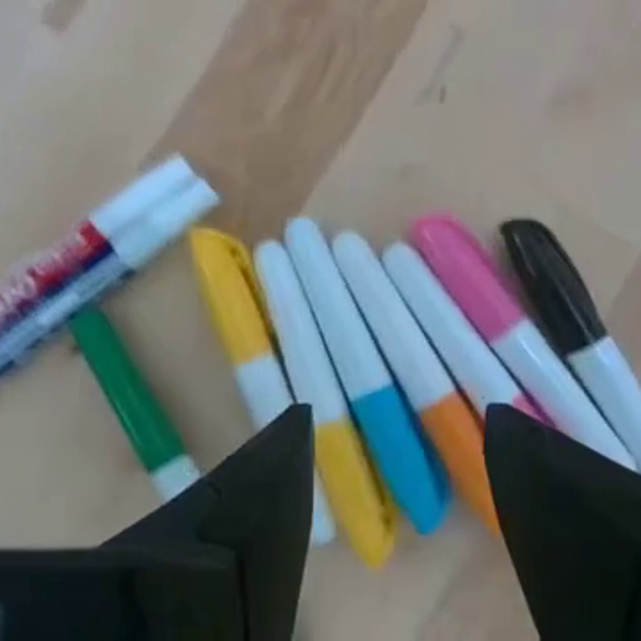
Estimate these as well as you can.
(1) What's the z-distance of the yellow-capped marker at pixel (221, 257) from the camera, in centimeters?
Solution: Roughly 16 centimeters
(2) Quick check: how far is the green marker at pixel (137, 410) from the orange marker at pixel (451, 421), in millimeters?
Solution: Roughly 82 millimeters
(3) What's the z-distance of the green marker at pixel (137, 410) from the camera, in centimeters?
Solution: Roughly 15 centimeters
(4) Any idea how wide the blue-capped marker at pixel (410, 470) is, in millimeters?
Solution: Roughly 12 millimeters
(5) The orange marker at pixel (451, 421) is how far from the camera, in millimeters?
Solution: Roughly 146 millimeters
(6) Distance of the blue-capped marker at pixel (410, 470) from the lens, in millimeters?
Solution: Roughly 146 millimeters
